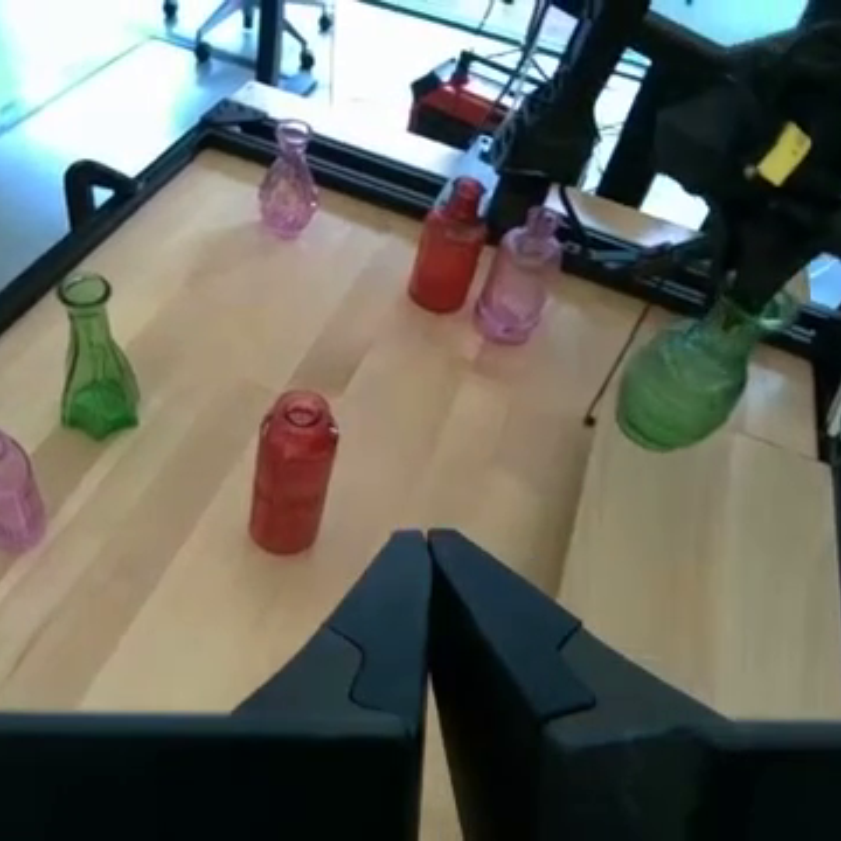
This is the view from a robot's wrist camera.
The squat green vase at pixel x=683, y=384 — depth, in m?
0.481
Please work out how wide the red vase at pixel x=300, y=428 is. Use m.
0.046
